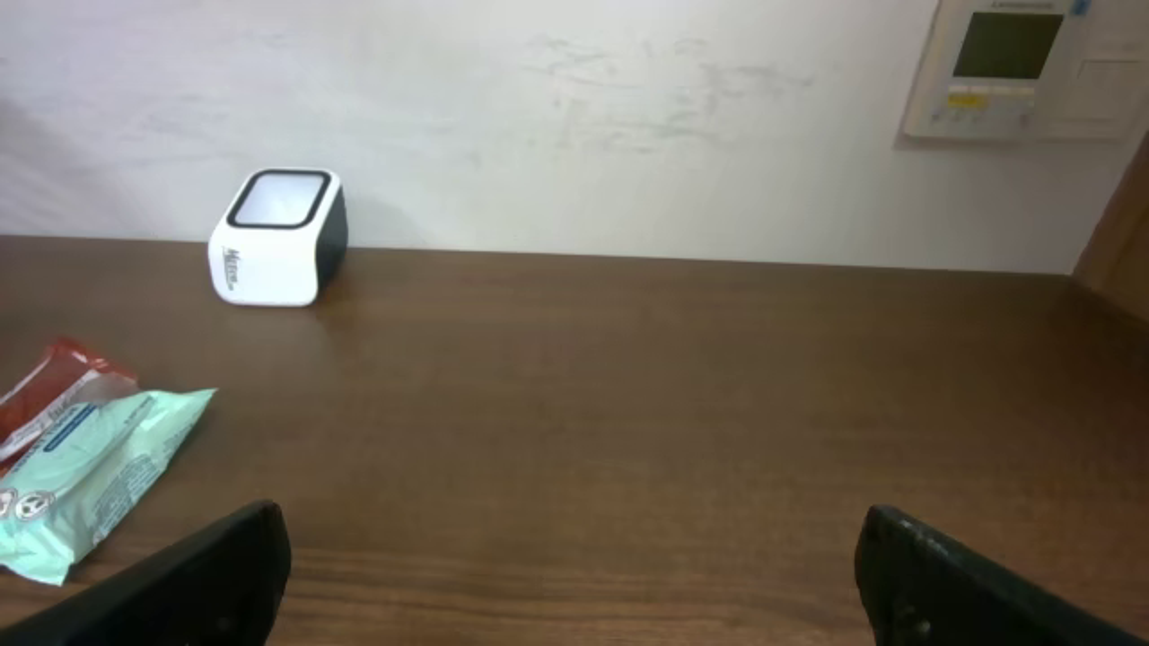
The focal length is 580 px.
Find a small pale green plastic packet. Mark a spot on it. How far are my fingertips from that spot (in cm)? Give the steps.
Where the fingertips would meet: pixel (567, 534), depth ~ 9.5 cm
Small pale green plastic packet: pixel (78, 481), depth ~ 27.1 cm
Ahead = object depth - fingertip depth = 27.1 - 9.5 = 17.6 cm
Right of the fingertips ~ -23.1 cm
Down from the fingertips ~ 4.1 cm
Distance = sqrt(ahead**2 + right**2 + down**2) = sqrt(17.6**2 + (-23.1)**2 + 4.1**2) = 29.3 cm
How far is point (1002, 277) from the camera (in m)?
0.636
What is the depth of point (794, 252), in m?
0.633
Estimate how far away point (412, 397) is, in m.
0.405
